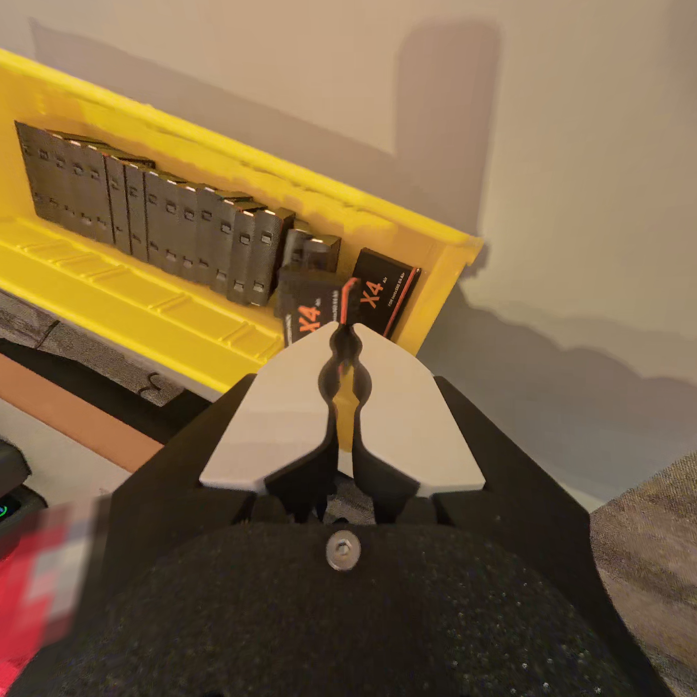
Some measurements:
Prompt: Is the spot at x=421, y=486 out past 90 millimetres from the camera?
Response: No.

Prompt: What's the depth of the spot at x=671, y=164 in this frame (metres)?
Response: 0.138 metres.

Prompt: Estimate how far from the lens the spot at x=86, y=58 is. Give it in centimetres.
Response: 19.1 centimetres.

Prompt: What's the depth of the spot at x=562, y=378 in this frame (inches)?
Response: 7.7 inches.

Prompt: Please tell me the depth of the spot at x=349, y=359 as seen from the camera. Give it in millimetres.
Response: 125 millimetres.

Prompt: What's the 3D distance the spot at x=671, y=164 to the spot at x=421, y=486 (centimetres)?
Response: 19.5 centimetres.

